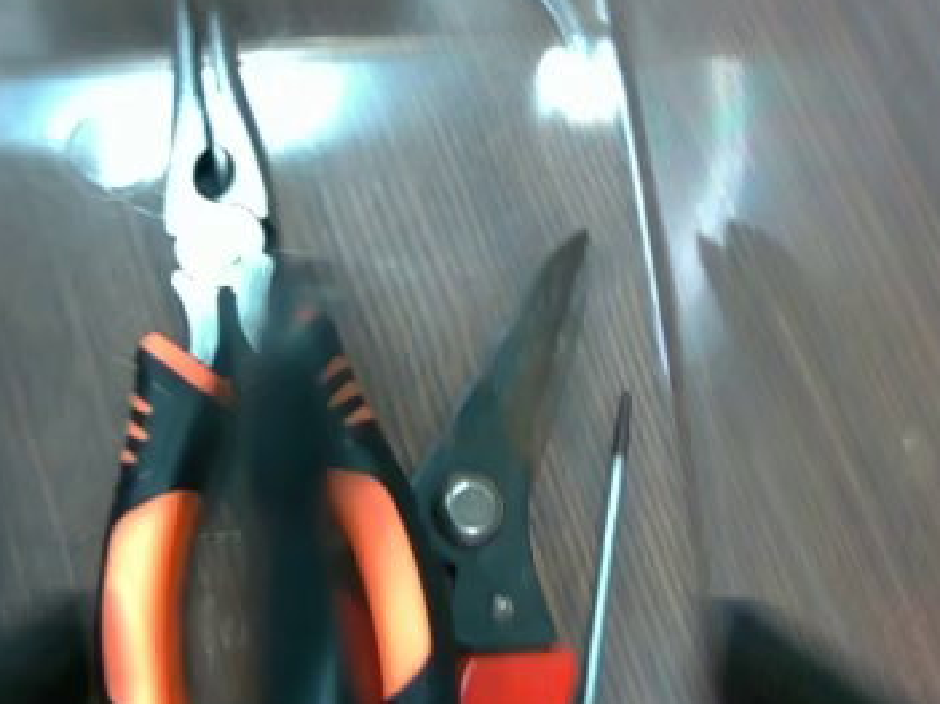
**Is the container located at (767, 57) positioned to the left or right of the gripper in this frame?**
right

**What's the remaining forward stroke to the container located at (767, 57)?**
around 130mm

